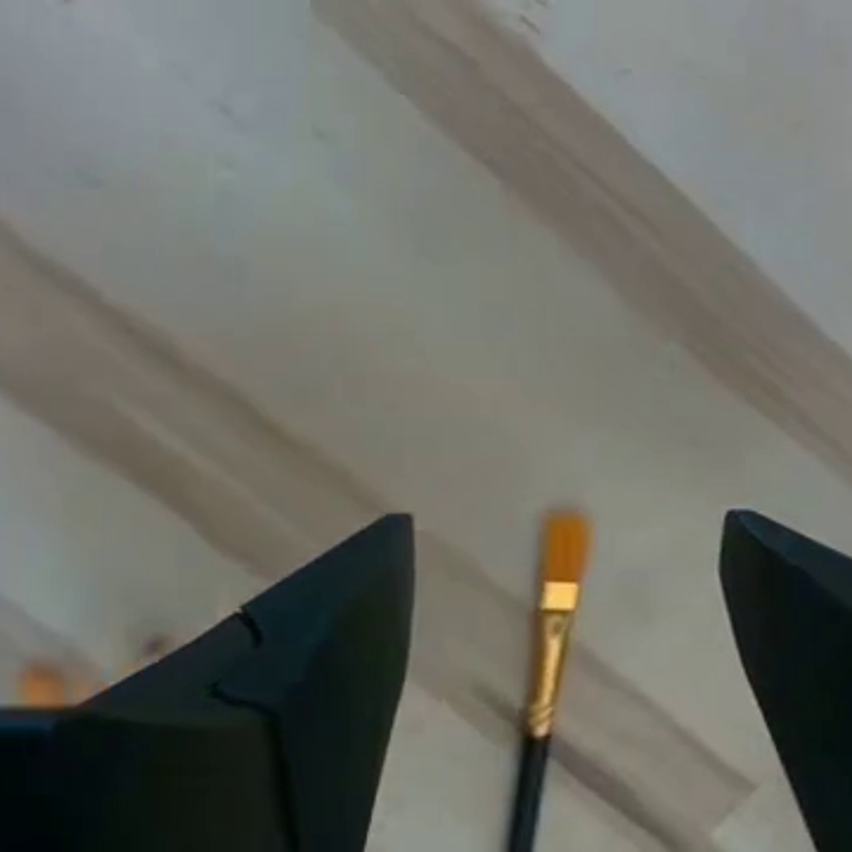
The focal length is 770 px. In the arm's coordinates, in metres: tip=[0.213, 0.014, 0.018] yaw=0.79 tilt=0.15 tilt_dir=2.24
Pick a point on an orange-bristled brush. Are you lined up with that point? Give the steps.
Orange-bristled brush: pixel (569, 531)
Going straight down, the gripper lands at: (571, 488)
Offset right in the picture ≈ -0.001 m
Offset up in the picture ≈ -0.008 m
Picture right, in the arm's axes = (cos(yaw), sin(yaw)) = (cos(0.79), sin(0.79)) = (0.704, 0.710)
Picture up, in the arm's axes = (-sin(yaw), cos(yaw)) = (-0.710, 0.704)
Move = offset right × picture right + offset up × picture up = -0.001 × (0.704, 0.710) + (-0.008) × (-0.710, 0.704) = (0.005, -0.006) m
Goal = tip + move = (0.213, 0.014) + (0.005, -0.006) = (0.218, 0.008) m
Length of the move = √(0.005² + (-0.006)²) = 0.008 m
Lined up (within 0.02 m)? 0.008 < 0.02, so yes
